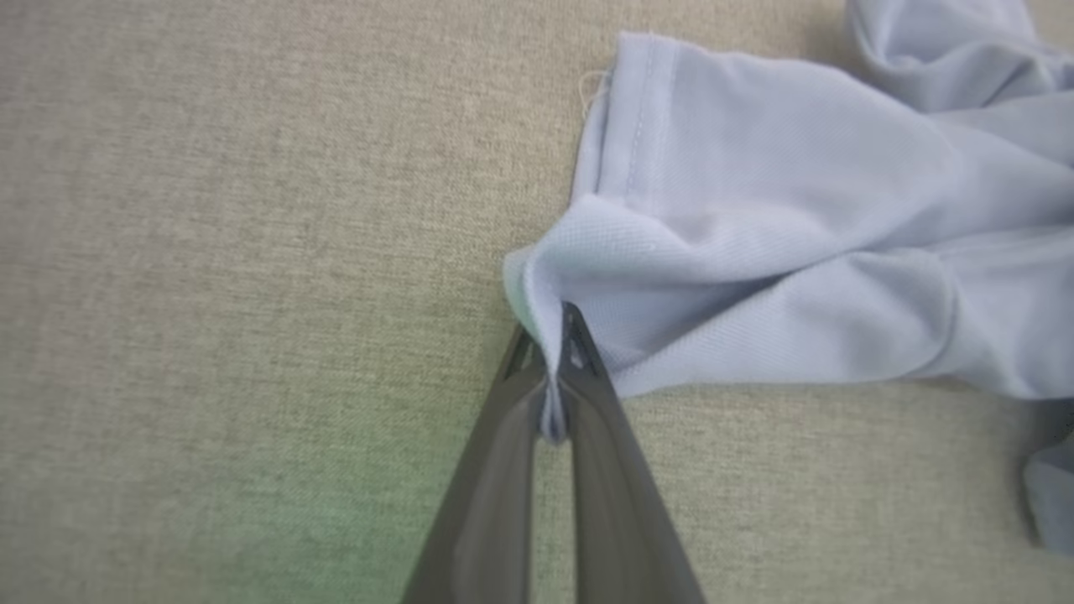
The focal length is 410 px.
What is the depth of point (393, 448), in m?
0.099
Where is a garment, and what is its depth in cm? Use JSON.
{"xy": [810, 233], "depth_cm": 10.2}
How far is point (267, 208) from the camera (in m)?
0.105
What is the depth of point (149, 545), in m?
0.088
